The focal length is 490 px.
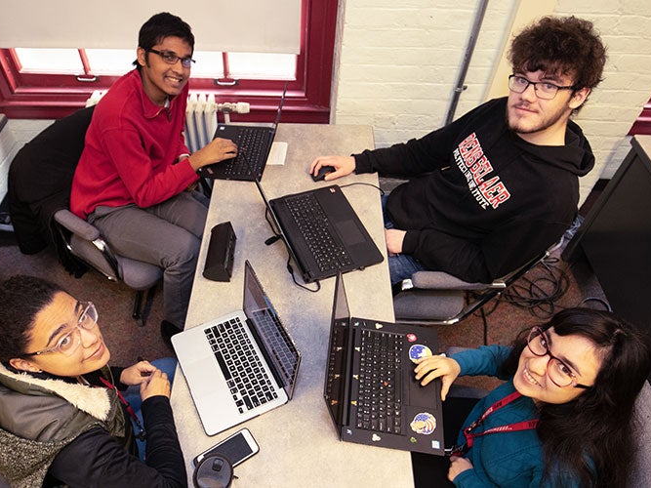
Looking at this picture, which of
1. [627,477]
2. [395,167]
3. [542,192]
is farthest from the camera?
[395,167]

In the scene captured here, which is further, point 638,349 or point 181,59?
point 181,59

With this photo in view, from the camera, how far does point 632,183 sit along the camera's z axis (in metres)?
2.26

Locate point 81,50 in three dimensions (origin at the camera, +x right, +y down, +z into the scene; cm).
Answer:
(-125, -100, 250)

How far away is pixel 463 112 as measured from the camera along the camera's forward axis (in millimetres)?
2442

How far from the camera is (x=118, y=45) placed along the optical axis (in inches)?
92.0

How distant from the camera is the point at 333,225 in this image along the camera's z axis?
1.76 metres

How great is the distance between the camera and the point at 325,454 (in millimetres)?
1242

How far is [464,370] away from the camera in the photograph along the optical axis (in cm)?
147

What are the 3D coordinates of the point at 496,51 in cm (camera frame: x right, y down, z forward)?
(77, -87, 218)

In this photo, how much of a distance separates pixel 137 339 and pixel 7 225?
1080 mm

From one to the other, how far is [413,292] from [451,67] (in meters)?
1.11

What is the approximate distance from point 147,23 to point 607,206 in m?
2.26

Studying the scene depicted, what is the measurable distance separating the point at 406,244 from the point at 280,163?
629 millimetres

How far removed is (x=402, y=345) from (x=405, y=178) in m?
0.95

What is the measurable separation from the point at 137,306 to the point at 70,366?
3.90 ft

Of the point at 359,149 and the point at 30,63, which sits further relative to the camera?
the point at 30,63

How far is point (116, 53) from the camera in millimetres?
2596

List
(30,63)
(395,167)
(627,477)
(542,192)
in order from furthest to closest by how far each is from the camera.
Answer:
1. (30,63)
2. (395,167)
3. (542,192)
4. (627,477)

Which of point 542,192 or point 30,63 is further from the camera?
point 30,63

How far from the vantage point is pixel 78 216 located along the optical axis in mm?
1987

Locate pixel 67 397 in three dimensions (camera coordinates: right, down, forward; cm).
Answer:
(-61, 36, 115)

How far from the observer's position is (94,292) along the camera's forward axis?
2.47 meters
